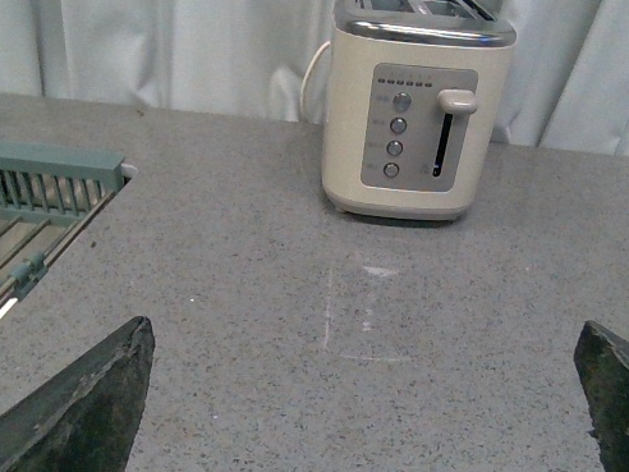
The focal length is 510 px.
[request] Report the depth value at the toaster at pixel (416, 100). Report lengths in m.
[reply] 0.421
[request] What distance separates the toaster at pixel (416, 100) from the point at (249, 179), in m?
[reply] 0.221
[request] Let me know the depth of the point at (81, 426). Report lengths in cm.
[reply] 7.3
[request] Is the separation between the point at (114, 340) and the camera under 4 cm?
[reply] no
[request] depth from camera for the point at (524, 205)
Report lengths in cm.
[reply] 55.9
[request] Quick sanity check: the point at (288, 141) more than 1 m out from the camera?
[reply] no
